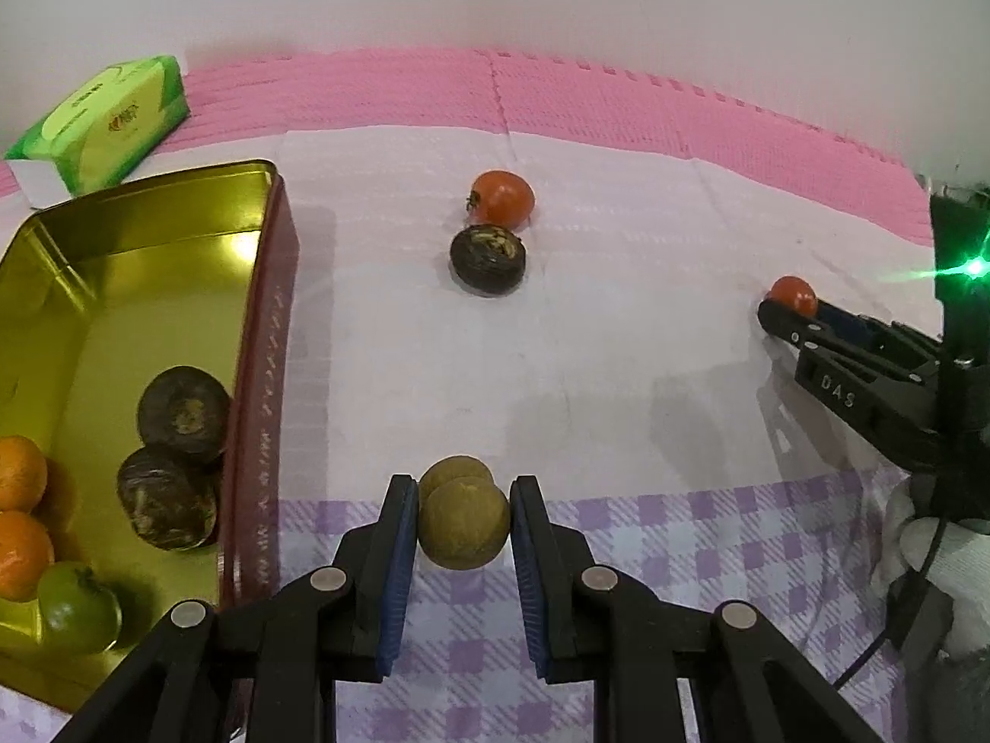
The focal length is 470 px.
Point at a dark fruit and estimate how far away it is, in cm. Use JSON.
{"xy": [165, 496], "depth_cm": 13.1}
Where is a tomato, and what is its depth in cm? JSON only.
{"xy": [504, 201], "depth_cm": 23.0}
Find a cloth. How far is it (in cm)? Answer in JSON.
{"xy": [626, 376], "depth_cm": 20.8}
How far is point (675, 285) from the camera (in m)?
0.24
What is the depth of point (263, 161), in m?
0.19
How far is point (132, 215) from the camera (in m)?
0.20
